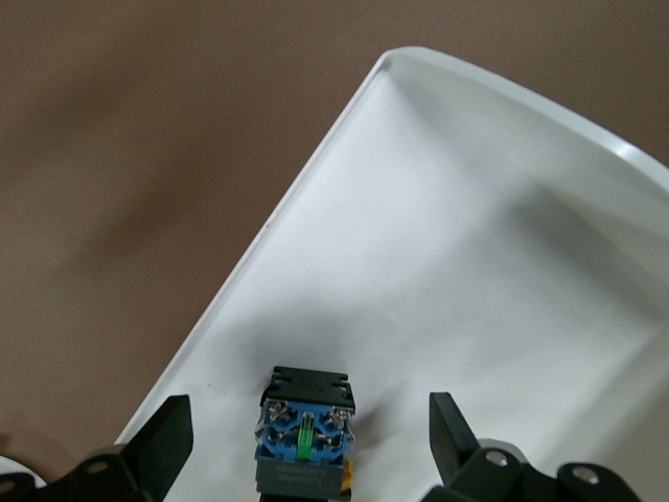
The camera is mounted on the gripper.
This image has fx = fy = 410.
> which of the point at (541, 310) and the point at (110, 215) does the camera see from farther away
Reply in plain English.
The point at (110, 215), by depth.
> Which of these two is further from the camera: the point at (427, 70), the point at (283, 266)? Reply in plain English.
The point at (283, 266) is the farther one.
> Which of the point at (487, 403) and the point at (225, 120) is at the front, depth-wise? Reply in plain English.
The point at (487, 403), I think.
